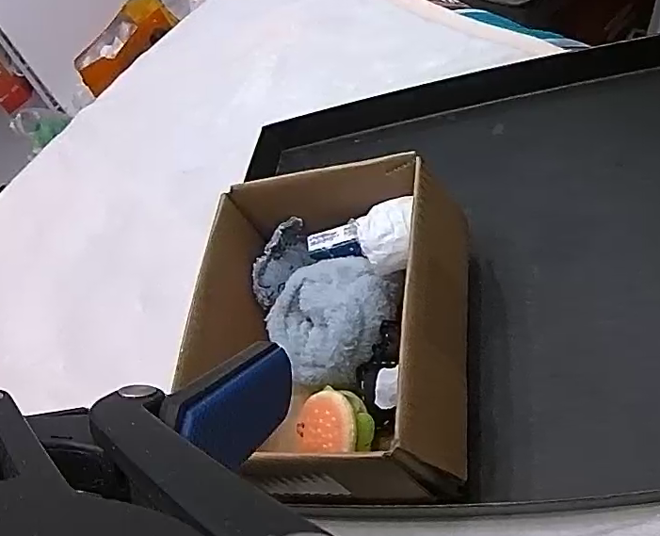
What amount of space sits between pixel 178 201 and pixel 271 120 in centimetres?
12.7

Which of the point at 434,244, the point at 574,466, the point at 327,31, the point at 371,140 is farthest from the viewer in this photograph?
the point at 327,31

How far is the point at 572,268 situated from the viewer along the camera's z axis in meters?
0.451

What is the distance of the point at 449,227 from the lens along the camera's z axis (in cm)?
44.8

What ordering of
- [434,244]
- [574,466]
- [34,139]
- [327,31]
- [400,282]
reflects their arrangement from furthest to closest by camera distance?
[34,139]
[327,31]
[400,282]
[434,244]
[574,466]

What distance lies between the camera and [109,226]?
2.445ft

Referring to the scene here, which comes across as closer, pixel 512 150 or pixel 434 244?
pixel 434 244

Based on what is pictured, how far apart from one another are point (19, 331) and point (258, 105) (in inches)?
14.36

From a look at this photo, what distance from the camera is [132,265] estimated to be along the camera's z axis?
684 millimetres

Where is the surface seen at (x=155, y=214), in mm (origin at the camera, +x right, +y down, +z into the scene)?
(-183, -51, 715)

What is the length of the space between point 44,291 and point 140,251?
0.144 metres

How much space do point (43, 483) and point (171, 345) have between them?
0.533 metres

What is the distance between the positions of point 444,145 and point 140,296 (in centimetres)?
31.7

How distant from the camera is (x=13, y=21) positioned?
161.7 centimetres

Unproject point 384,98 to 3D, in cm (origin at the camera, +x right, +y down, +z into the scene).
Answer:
(4.5, -14.6, 59.3)

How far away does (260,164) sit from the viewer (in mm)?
637

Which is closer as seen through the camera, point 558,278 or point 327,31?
point 558,278

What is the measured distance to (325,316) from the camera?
439 millimetres

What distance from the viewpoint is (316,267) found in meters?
0.462

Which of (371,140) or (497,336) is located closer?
(497,336)

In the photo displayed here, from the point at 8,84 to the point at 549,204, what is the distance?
221.2 centimetres

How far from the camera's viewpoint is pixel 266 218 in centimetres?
51.8

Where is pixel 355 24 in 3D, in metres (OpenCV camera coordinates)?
(0.021, -0.265, 0.740)
